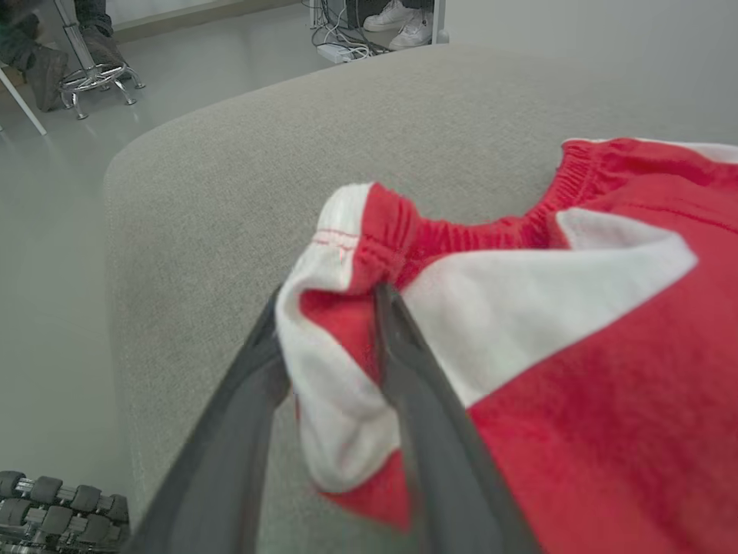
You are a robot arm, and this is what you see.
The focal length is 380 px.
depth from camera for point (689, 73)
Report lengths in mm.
Approx. 535mm

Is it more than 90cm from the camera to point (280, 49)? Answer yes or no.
Yes

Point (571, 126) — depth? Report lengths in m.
Approx. 0.300m

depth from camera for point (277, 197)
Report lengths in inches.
Approx. 9.6in

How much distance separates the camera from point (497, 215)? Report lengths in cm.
Approx. 21.7cm

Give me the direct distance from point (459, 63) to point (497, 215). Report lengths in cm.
Approx. 28.7cm

